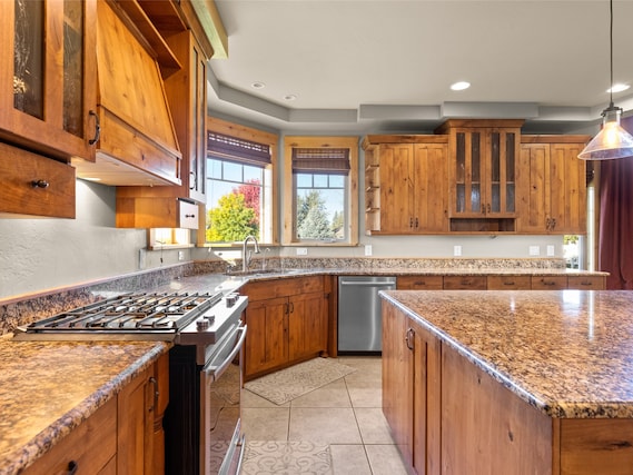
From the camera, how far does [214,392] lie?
4.66 ft

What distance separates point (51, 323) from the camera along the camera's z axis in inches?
49.1

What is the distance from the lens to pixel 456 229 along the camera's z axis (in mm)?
4135

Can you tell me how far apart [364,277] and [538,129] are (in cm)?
287

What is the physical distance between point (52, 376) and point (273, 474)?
4.73 feet

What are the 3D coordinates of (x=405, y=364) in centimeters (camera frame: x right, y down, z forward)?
(45, 65, 184)

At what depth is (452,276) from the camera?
3.67 m

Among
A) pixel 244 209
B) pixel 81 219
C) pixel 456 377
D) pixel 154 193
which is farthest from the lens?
pixel 244 209

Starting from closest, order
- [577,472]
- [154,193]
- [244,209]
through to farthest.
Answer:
1. [577,472]
2. [154,193]
3. [244,209]

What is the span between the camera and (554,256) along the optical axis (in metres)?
4.39

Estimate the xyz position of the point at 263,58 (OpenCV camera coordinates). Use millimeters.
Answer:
(-432, -1437, 2825)

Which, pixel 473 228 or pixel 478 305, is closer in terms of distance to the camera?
pixel 478 305

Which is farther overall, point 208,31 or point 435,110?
point 435,110

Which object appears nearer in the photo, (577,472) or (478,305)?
(577,472)

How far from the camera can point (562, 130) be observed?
4458 millimetres

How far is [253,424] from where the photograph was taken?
7.80ft

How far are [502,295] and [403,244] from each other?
2.22 meters

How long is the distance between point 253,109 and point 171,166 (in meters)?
1.95

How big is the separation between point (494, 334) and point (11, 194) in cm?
150

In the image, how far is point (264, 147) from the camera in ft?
13.2

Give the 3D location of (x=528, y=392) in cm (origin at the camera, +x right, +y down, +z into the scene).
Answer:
(47, 34, 81)

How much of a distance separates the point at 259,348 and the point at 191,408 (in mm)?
1818

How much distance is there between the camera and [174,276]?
2.87 m
